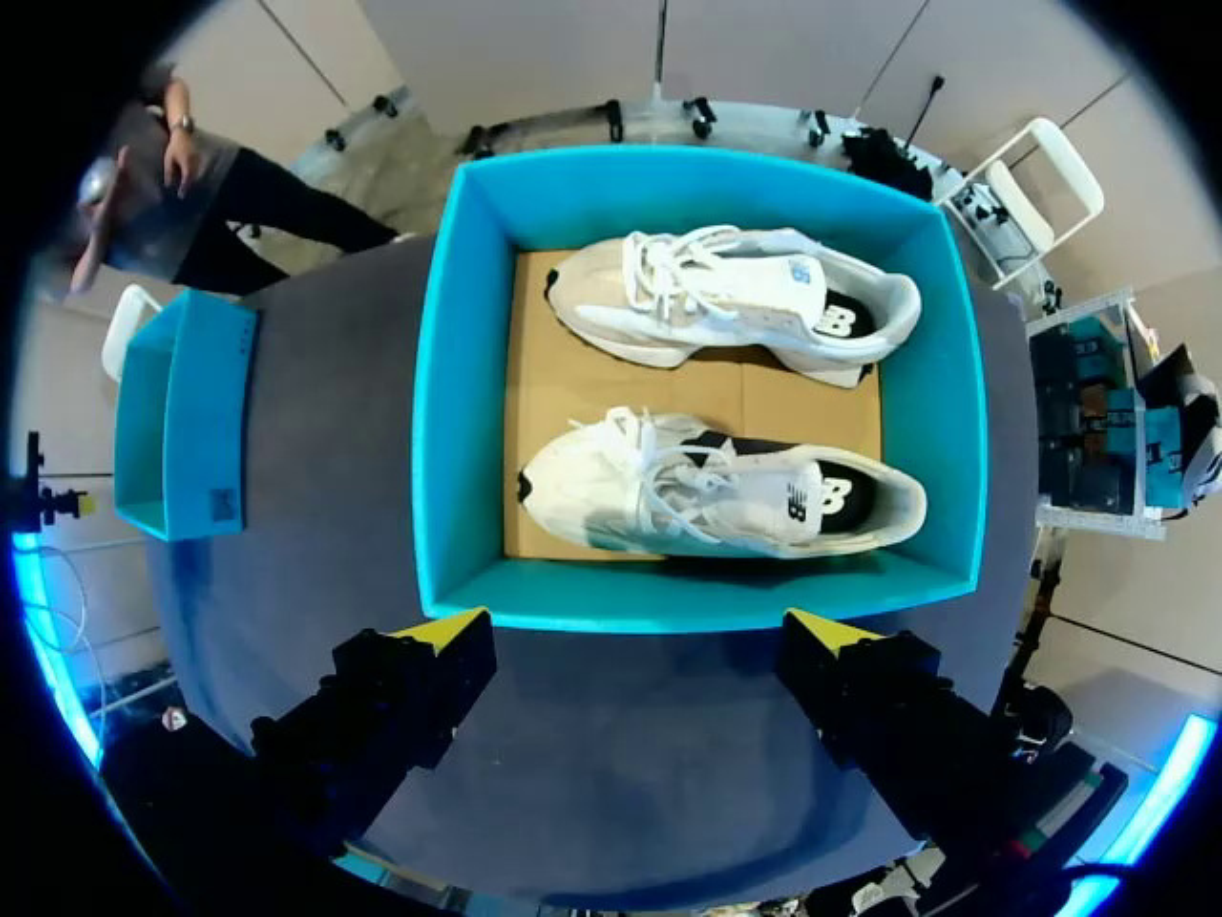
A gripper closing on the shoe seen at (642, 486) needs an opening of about 7.8 cm.
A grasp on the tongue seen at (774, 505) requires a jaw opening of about 4.2 cm.
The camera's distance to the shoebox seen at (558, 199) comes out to 25.4 cm.
